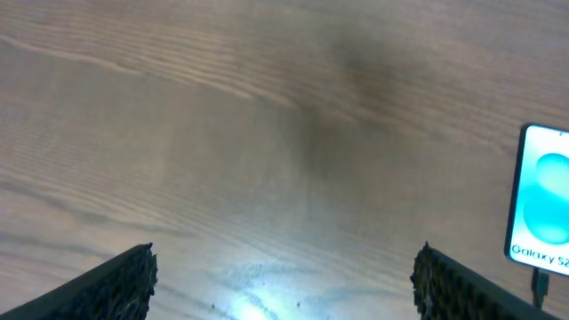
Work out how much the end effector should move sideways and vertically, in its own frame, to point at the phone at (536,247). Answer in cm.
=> Right by 26.7 centimeters, down by 14.6 centimeters.
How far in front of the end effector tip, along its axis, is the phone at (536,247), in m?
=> 0.163 meters.
